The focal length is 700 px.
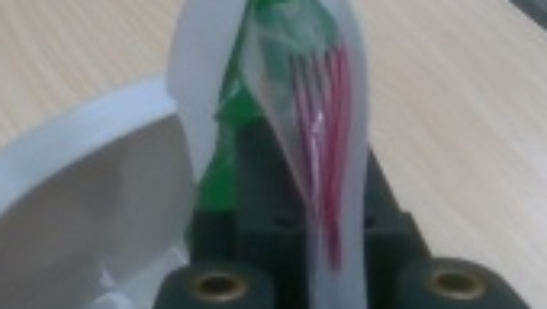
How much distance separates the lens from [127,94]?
133 millimetres

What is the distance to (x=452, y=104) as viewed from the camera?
1.454 feet

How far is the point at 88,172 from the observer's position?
0.135 meters

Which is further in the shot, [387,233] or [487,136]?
[487,136]

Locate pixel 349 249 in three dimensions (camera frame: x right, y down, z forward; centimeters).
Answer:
(0.8, 1.0, 7.9)

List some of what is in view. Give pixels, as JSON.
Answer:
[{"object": "packet", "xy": [278, 33]}]

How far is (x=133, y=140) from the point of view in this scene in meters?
0.137

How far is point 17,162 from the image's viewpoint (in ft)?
0.407

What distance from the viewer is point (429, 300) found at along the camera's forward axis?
0.070 meters

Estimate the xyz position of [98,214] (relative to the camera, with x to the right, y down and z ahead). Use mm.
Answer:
(-39, 13, 153)

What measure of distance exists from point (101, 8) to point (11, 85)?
8.2cm

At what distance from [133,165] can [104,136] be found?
0.053 ft

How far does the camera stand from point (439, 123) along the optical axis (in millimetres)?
429

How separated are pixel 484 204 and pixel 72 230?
294mm

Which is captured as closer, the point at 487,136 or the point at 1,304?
the point at 1,304

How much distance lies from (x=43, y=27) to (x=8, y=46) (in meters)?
0.025

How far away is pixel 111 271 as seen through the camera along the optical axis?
182 millimetres

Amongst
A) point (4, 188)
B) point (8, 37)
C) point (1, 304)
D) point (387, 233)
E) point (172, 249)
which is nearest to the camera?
point (387, 233)
